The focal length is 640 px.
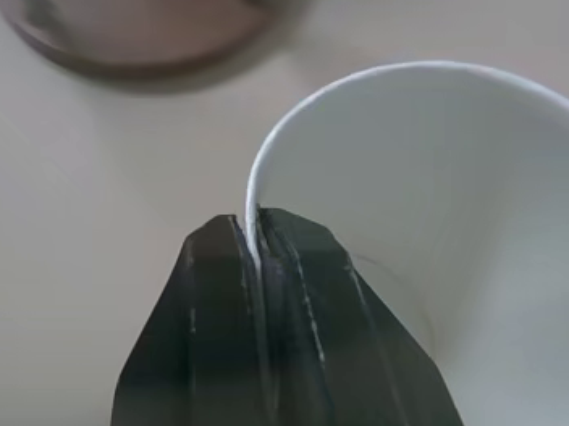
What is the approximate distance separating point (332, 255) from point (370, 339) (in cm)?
1.2

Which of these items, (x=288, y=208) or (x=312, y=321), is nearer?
(x=312, y=321)

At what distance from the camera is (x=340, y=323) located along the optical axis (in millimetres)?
68

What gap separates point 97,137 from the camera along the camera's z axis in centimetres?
18.9

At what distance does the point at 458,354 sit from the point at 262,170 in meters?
0.072

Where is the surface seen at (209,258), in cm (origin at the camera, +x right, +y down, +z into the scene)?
(-0.9, 0.6, 7.8)

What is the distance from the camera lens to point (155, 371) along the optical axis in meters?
0.065

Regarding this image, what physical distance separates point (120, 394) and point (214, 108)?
14.1 centimetres

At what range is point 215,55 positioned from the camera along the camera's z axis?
19.6 cm

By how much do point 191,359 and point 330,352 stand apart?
0.014 meters

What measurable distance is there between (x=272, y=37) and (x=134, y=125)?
53 millimetres

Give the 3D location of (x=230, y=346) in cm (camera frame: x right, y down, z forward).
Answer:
(-0.6, 1.4, 6.7)

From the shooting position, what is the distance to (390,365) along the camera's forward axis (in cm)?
6.6

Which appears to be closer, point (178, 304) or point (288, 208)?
point (178, 304)

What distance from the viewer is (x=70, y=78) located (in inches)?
7.53

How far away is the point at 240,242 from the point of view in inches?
3.28

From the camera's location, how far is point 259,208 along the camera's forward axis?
0.297 ft

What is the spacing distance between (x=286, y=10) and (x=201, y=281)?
0.153 metres

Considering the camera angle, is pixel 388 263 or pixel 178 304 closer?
pixel 178 304

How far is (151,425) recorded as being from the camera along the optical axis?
6.0 cm

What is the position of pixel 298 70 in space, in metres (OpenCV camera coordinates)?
(0.004, -0.045, 0.203)
